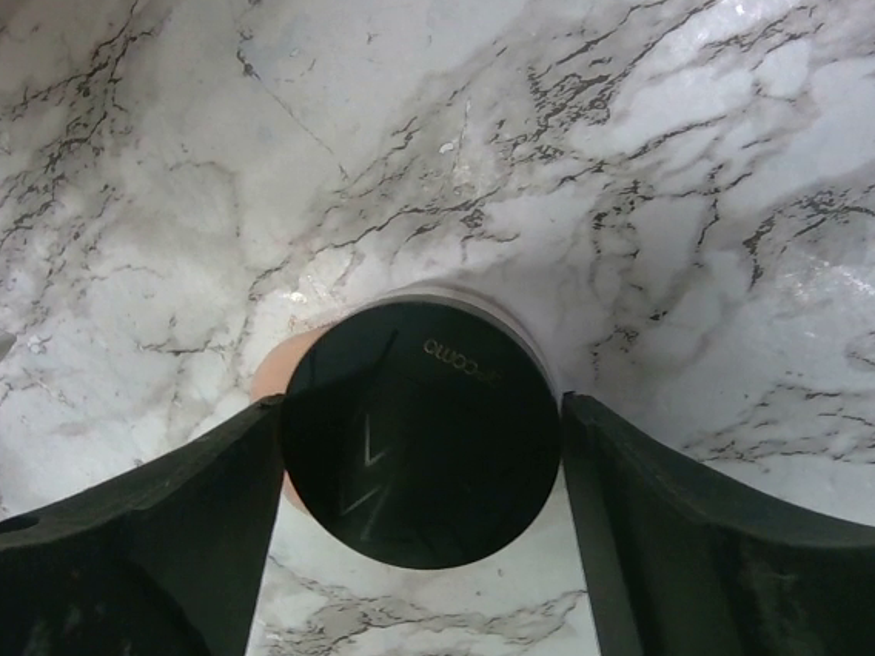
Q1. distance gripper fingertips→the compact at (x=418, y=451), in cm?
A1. 1.7 cm.

